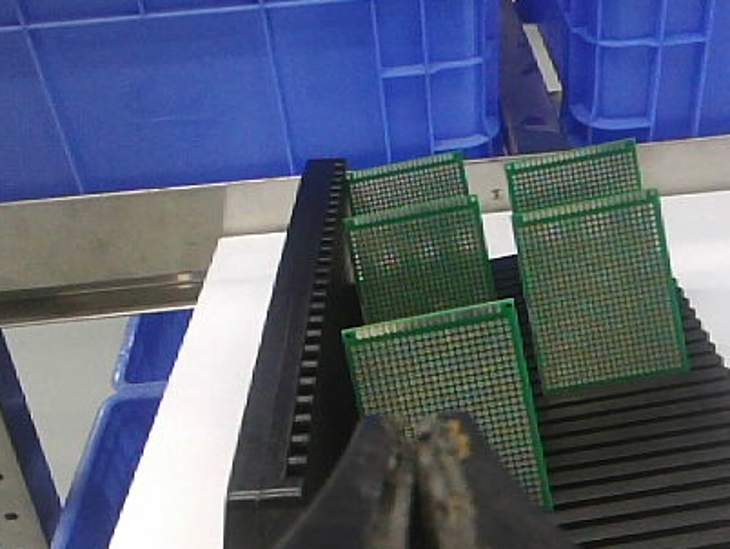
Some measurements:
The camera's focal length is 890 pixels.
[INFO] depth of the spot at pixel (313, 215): 15.3 inches.
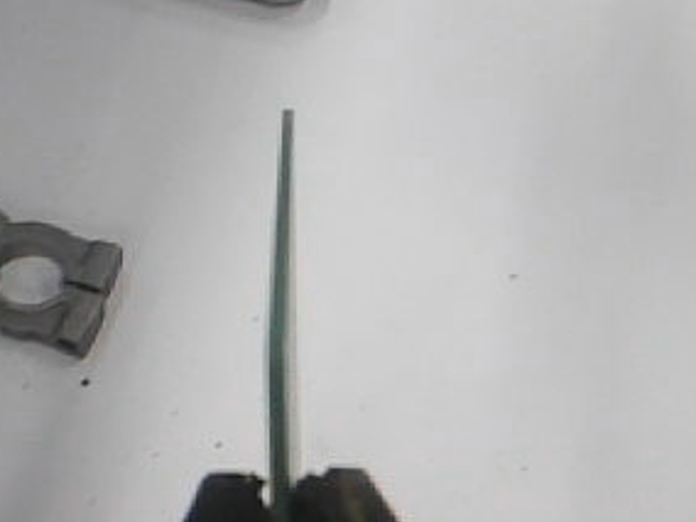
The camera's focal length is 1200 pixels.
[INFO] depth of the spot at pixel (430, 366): 15.9 inches.
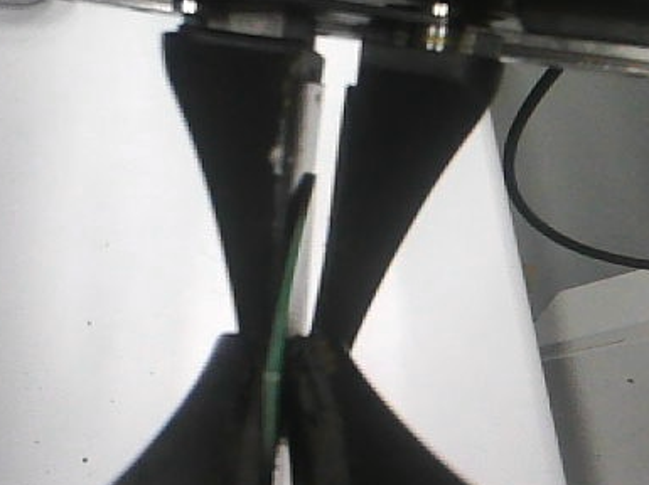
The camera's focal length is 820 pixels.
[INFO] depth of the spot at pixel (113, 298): 12.0 inches.
